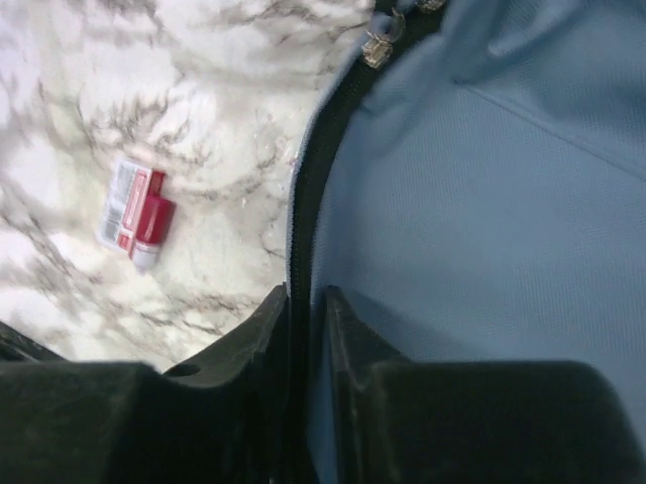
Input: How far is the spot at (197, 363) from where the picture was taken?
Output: 0.078 meters.
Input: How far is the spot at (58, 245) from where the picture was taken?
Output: 0.338 meters.
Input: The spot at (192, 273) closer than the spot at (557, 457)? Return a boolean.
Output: False
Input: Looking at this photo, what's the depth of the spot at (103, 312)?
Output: 0.319 meters.
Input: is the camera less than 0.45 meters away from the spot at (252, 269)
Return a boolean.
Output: True
